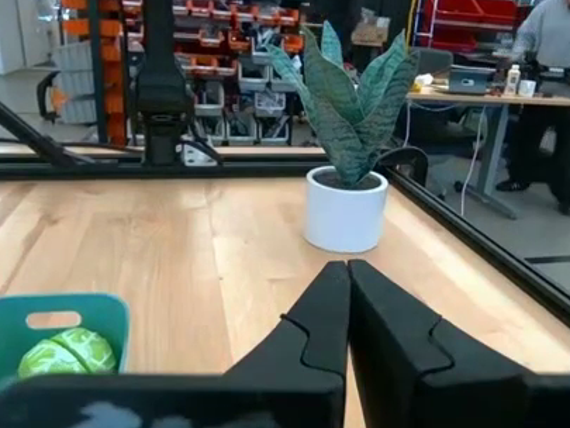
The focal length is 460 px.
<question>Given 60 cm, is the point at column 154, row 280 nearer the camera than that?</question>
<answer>Yes.</answer>
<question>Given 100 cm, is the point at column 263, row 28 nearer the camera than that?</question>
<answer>No.</answer>
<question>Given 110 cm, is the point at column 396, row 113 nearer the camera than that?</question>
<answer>Yes.</answer>
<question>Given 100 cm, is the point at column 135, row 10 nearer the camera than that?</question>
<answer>No.</answer>
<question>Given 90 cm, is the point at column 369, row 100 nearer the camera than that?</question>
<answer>Yes.</answer>
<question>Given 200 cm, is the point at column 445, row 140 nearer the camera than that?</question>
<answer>No.</answer>
